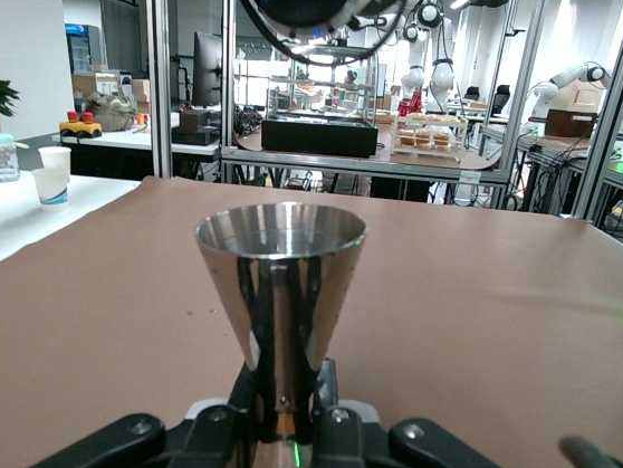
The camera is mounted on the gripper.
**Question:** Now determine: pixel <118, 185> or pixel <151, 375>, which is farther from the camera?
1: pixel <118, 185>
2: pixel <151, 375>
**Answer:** 1: pixel <118, 185>

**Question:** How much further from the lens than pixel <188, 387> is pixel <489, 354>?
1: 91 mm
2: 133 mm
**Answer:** 1: 91 mm

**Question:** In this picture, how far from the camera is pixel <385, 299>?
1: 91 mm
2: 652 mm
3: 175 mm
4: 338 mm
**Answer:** 2: 652 mm

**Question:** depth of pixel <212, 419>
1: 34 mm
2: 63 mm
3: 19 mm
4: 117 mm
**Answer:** 4: 117 mm

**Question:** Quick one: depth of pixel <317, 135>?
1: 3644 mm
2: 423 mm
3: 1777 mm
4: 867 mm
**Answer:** 3: 1777 mm

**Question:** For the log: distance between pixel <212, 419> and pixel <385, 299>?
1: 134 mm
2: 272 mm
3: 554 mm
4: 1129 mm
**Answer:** 3: 554 mm

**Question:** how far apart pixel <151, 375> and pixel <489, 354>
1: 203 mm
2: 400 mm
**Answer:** 2: 400 mm

